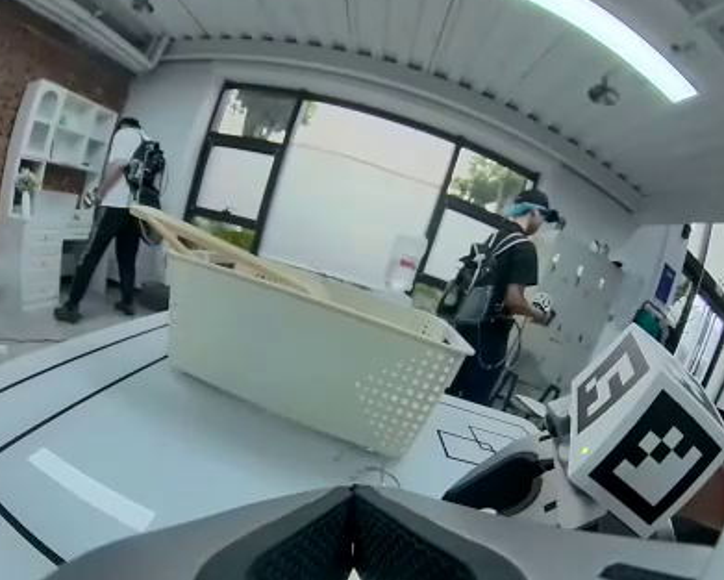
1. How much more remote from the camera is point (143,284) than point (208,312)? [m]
2.23 meters.
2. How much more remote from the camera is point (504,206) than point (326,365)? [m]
2.66 meters.
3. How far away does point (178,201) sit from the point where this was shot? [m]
2.79 meters.
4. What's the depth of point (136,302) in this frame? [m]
2.54 meters.
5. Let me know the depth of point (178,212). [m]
2.83 meters.
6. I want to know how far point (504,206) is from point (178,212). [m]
3.56 meters.
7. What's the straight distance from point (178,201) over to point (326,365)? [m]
3.38 meters.
